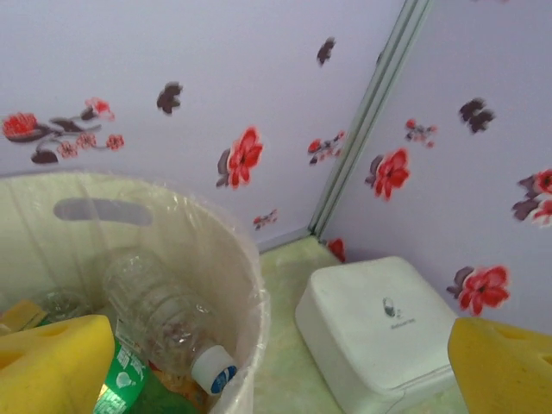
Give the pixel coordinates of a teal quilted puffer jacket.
not found
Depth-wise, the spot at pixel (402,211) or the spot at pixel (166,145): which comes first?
spot at pixel (166,145)
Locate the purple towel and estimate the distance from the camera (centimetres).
no purple towel in this image
